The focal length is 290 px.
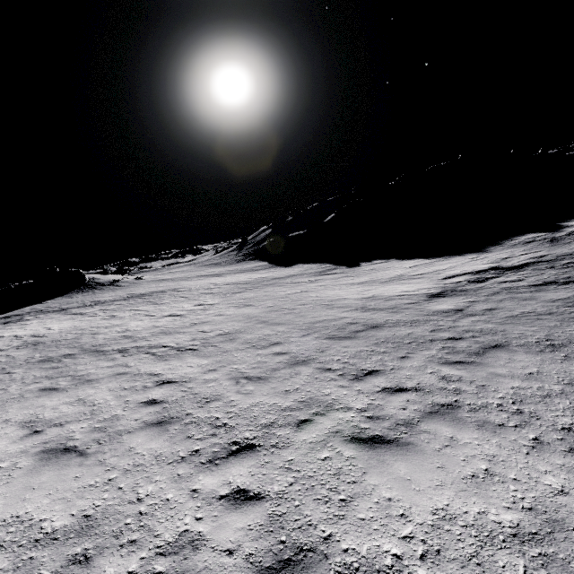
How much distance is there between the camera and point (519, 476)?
13.7 feet

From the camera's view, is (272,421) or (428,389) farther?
(428,389)

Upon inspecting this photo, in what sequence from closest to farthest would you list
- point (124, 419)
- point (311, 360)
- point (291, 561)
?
point (291, 561)
point (124, 419)
point (311, 360)

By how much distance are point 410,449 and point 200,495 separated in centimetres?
345

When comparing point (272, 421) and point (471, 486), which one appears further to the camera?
point (272, 421)

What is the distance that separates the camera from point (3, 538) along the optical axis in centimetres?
379

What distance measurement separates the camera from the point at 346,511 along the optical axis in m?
3.81

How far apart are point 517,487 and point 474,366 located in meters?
4.05

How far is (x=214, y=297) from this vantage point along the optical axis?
24.3 m

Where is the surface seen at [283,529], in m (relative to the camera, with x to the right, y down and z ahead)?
(-0.04, 3.07, 3.63)

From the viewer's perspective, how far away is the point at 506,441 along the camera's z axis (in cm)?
489

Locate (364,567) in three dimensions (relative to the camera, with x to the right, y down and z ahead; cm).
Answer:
(85, 307, 314)

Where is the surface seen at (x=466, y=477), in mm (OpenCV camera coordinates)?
(2643, 2802, 4219)

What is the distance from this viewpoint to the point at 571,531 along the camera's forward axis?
335cm

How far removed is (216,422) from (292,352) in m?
4.25

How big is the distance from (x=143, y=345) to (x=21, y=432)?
6202mm

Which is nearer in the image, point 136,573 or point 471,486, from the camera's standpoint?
point 136,573

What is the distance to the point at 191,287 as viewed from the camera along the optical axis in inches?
1310

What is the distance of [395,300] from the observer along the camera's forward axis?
52.3 feet

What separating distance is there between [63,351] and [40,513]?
1112cm

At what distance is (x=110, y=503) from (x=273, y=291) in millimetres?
20272

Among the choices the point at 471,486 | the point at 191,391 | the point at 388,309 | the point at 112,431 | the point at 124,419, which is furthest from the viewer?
the point at 388,309

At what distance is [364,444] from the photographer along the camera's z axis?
5098mm
